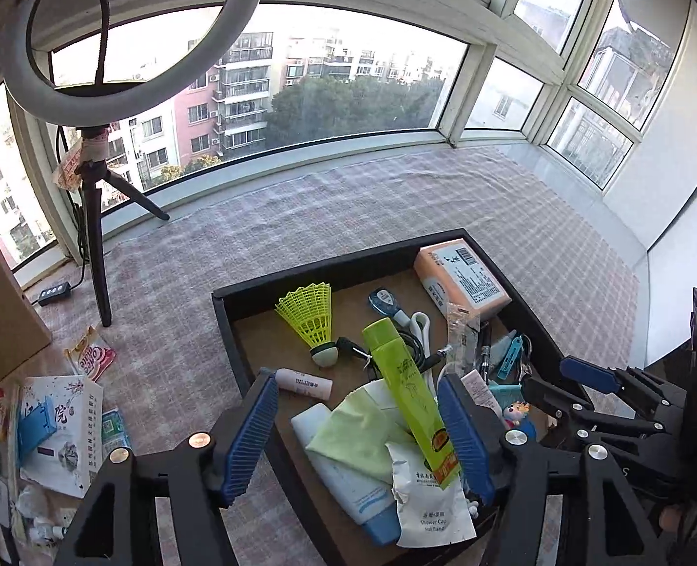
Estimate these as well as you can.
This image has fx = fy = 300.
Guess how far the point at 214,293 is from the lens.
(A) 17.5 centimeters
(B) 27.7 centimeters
B
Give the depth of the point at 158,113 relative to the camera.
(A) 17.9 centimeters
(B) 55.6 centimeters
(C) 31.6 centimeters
C
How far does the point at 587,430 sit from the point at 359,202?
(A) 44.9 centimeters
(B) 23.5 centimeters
A
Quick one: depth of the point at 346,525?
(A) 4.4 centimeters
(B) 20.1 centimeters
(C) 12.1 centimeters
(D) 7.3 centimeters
B
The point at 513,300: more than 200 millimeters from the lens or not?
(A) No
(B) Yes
B
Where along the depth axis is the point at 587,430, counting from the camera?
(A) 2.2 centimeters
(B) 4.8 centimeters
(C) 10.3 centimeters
C
